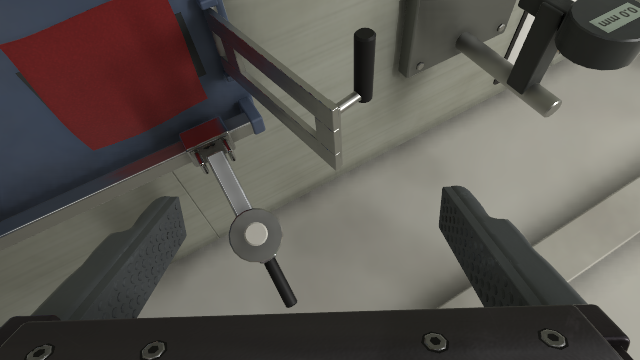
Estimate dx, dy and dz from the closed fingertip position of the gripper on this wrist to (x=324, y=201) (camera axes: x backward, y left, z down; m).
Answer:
(-0.555, -0.012, 0.027)

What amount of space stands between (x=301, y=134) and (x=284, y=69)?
63mm

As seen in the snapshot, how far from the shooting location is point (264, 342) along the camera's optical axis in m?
0.068

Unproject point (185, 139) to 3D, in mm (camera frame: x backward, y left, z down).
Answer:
(-402, 144, -43)

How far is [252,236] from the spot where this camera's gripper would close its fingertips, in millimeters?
195

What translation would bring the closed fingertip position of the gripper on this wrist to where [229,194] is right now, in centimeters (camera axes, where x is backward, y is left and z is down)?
(-23.5, 9.2, 0.2)

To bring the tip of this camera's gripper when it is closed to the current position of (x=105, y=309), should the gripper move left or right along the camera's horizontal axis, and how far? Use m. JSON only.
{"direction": "left", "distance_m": 0.056}

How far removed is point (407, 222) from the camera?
0.681 meters

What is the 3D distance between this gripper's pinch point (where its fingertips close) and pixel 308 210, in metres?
0.549

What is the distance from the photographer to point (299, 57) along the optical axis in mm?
476

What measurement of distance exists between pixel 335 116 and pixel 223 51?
0.561 feet

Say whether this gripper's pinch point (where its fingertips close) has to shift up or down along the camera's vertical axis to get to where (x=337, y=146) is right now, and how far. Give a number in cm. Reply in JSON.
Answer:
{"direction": "up", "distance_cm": 3.9}

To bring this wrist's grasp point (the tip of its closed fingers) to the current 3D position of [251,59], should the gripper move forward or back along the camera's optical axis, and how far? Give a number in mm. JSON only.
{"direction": "forward", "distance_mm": 149}

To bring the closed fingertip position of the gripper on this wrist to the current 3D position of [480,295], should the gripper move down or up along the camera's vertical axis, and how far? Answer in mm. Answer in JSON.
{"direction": "down", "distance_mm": 23}

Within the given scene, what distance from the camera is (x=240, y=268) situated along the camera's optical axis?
657 millimetres

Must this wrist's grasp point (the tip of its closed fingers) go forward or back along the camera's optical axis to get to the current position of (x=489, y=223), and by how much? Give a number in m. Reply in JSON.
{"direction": "back", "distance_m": 0.036}

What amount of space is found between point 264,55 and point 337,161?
100 millimetres

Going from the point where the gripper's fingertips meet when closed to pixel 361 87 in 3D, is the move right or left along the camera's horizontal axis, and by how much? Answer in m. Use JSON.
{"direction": "right", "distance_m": 0.033}

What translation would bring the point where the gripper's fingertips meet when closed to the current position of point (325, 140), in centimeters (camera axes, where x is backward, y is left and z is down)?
(-12.8, -0.8, -4.4)

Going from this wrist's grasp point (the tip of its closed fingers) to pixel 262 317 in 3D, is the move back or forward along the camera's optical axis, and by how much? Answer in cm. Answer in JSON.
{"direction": "back", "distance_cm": 8.9}
